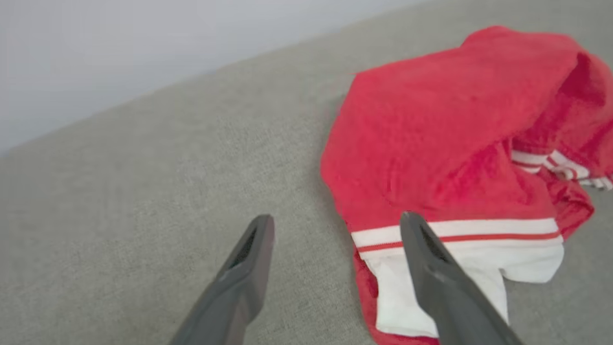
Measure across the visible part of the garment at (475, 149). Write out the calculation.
Real size ~ 17.9 cm
Opposite edges: (440, 51), (522, 281)
Size in the image = sqrt((522 - 440)**2 + (281 - 51)**2) = 244 px
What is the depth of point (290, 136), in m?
0.289
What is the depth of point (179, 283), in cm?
22.8
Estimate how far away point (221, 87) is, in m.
0.332
